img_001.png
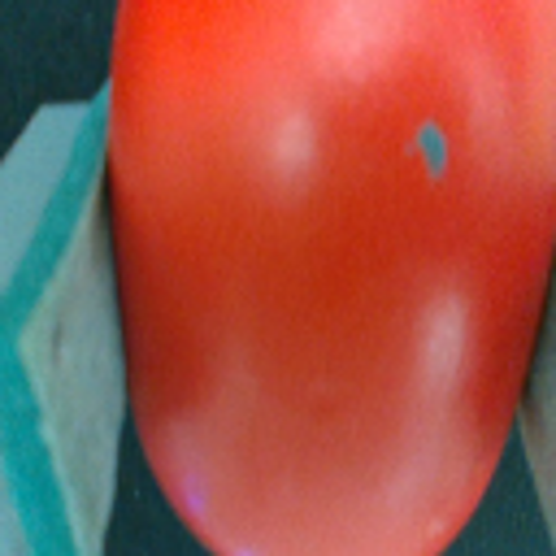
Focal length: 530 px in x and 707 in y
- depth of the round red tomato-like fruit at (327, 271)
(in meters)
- 0.049 meters.
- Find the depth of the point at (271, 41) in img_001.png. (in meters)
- 0.046 meters.
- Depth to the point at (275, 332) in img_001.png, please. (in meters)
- 0.052 meters.
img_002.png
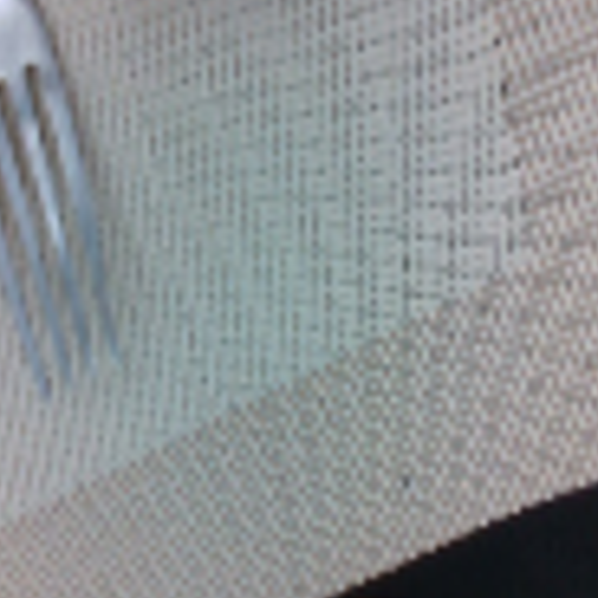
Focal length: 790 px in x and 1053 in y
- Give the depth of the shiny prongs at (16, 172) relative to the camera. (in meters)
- 0.183 meters.
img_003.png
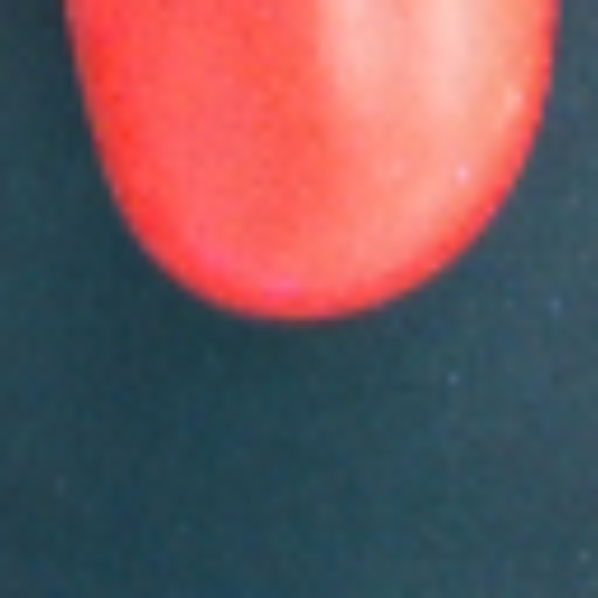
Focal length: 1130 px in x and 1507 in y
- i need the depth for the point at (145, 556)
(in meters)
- 0.163 meters.
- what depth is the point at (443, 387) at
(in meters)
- 0.158 meters.
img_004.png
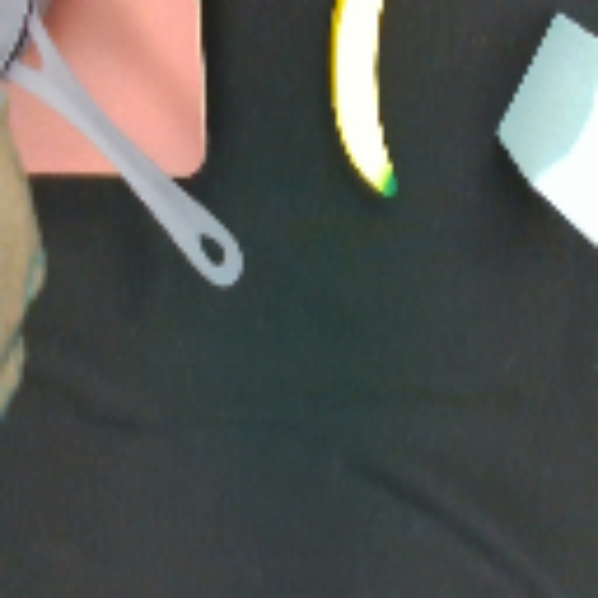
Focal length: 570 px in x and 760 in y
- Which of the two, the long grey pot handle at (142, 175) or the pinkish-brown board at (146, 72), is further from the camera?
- The pinkish-brown board.
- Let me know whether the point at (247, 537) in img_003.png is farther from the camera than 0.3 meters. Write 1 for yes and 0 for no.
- 0
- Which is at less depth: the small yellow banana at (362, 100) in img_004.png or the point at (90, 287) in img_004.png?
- The small yellow banana at (362, 100) in img_004.png.
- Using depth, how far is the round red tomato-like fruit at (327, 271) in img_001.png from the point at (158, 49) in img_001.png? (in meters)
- 0.022 meters.
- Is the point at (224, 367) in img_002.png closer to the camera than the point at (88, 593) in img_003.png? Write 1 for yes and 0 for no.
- 0
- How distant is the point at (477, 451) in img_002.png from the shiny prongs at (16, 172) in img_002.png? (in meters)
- 0.118 meters.
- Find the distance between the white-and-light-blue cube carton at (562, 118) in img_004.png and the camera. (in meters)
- 0.265 meters.
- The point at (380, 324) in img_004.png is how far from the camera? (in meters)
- 0.347 meters.
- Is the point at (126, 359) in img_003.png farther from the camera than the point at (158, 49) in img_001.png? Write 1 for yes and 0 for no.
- 1
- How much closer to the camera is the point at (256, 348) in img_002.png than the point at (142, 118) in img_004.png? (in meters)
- 0.091 meters.
